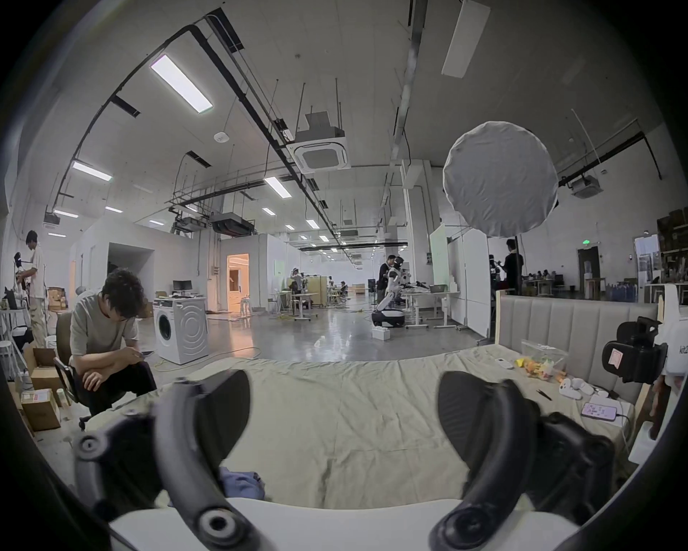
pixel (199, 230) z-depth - 6.72 m.
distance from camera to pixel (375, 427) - 0.56 m.
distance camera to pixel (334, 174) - 7.10 m.
